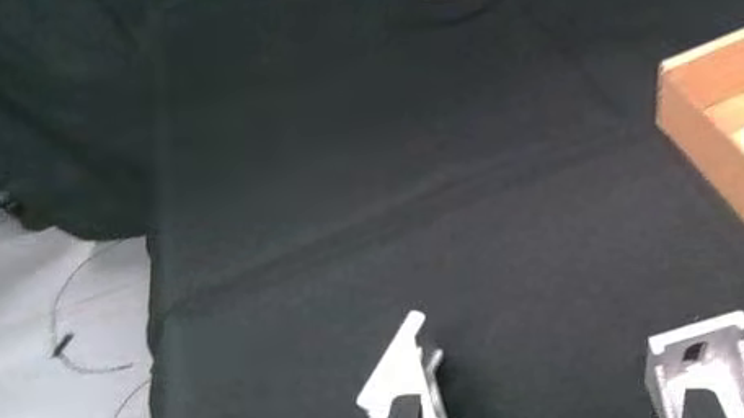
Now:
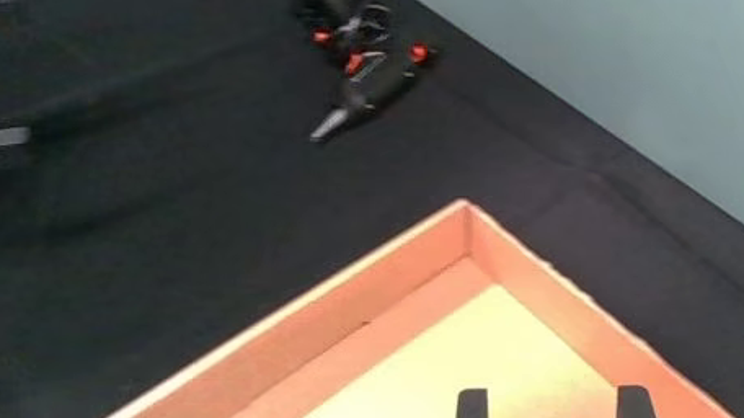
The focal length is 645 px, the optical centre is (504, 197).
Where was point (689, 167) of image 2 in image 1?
out of view
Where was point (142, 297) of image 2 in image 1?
[656, 7]
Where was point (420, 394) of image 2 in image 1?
out of view
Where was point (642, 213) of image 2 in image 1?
out of view
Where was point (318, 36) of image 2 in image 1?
out of view
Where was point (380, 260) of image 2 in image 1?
out of view
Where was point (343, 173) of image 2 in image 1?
out of view
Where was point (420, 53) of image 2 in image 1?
out of view
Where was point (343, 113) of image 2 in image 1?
out of view
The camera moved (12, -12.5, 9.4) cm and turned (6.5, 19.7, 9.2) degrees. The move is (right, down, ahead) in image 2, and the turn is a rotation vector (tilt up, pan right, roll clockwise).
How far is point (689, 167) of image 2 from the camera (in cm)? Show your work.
Match in image 1: out of view, so can't triangulate
Depth by eye ≈ 76.6 cm
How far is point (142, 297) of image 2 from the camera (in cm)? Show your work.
Match in image 1: (656, 7)
Lens distortion: small
Without the rotation = (656, 7) rotated by (-6.5, -19.7, -9.2) degrees = (406, 83)
Parallax in x = 406 − 142 = 264 px
Pixels from centre = 406 − 504 = -98 px
Depth = (focal length × move right − pixels from centre × move ahead) ÷ parallax = (645 × 12 − (-98) × 9.4) ÷ 264 = (7740 − (-921.2)) ÷ 264 = 8661.2 ÷ 264 = 32.8 cm
